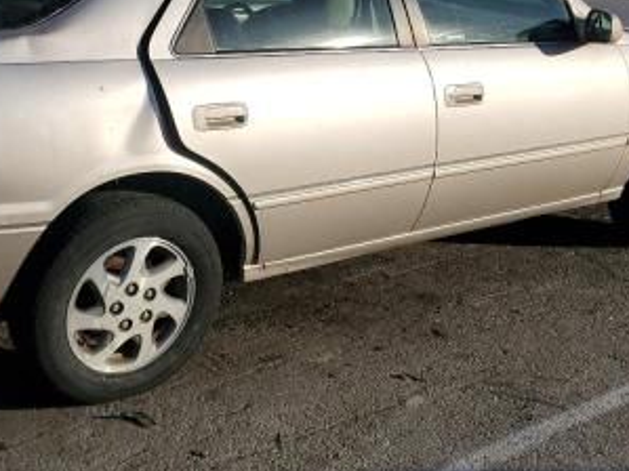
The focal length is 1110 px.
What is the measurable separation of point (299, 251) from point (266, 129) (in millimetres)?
524

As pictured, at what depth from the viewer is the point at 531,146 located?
450 centimetres

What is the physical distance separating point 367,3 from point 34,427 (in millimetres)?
1895

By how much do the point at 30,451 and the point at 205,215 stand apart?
3.09ft

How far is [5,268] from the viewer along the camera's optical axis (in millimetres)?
3193

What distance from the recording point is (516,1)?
4.60 metres

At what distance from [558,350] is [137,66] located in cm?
191

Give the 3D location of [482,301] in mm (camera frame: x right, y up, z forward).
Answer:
(674, -263, 4626)

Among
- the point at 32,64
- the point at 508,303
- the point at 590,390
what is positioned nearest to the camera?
the point at 32,64

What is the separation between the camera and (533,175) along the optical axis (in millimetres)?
4584

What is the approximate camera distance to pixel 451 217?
440 cm

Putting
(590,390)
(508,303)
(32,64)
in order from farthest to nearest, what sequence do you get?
(508,303) → (590,390) → (32,64)

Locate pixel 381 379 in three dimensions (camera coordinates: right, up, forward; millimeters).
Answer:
(225, -487, 3882)

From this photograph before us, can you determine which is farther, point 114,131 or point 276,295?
point 276,295

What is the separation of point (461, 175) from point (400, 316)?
60 centimetres

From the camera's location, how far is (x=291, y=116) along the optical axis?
3665 mm

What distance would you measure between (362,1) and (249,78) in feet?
2.27

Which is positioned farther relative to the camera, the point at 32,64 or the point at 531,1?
the point at 531,1

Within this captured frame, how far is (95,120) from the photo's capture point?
10.6 ft

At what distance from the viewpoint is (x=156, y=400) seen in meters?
3.63

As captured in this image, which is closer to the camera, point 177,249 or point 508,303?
point 177,249

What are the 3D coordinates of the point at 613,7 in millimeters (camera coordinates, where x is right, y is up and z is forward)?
(1557, 1199, 5934)

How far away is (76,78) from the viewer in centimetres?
321
